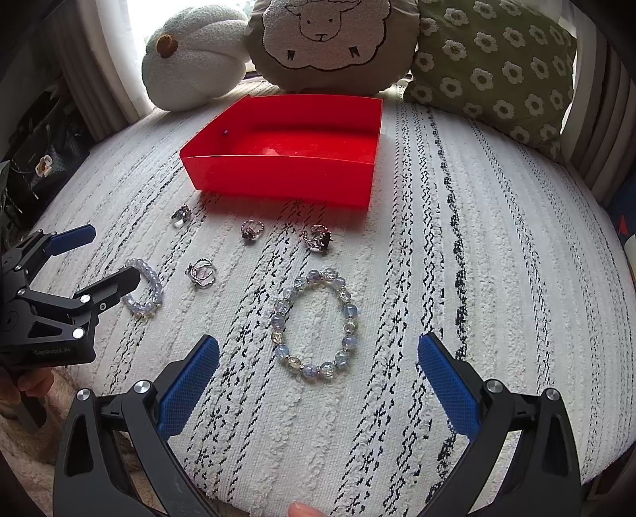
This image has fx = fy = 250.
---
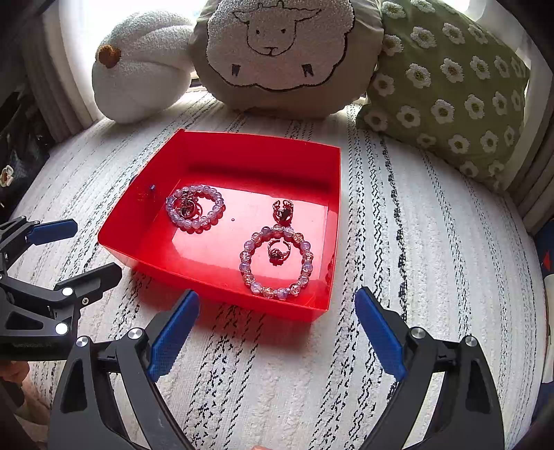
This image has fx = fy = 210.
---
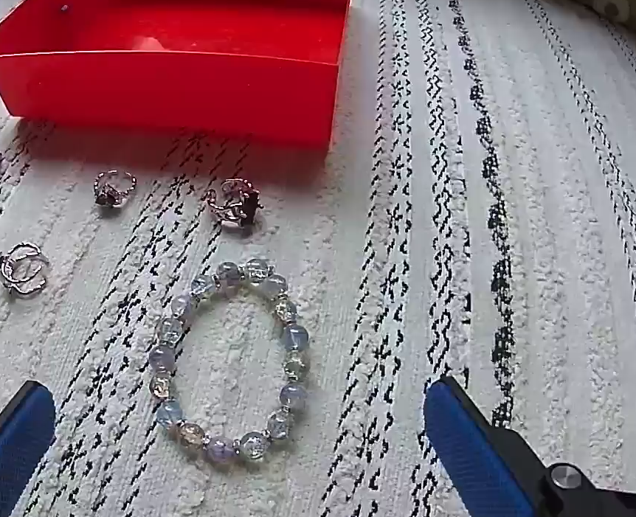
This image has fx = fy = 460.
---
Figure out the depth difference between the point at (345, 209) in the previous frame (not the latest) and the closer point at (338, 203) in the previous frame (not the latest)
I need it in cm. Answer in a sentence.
Behind the point at (338, 203) in the previous frame (not the latest), at a greater camera distance, sits the point at (345, 209) in the previous frame (not the latest), by 6.0 centimeters.
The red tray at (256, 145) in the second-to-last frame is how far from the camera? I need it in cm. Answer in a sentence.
From where the picture was taken, the red tray at (256, 145) in the second-to-last frame is about 23.5 centimeters away.
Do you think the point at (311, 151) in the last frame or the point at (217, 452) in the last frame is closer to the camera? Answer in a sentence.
Comparing the point at (311, 151) in the last frame and the point at (217, 452) in the last frame, the smaller distance from the camera belongs to the point at (217, 452) in the last frame.
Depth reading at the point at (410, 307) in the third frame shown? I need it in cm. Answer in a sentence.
From the look of it, the point at (410, 307) in the third frame shown is 18.5 centimeters from the camera.
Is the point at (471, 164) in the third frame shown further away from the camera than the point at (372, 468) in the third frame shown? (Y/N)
Y
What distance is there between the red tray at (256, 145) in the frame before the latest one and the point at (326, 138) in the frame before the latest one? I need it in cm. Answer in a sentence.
The distance of the red tray at (256, 145) in the frame before the latest one from the point at (326, 138) in the frame before the latest one is about 14.4 centimeters.
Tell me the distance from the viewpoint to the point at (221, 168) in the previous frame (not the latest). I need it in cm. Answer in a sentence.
Looking through the camera, the point at (221, 168) in the previous frame (not the latest) is about 26.5 centimeters away.
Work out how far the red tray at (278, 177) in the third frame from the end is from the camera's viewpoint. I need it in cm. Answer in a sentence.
From the look of it, the red tray at (278, 177) in the third frame from the end is 21.2 centimeters from the camera.
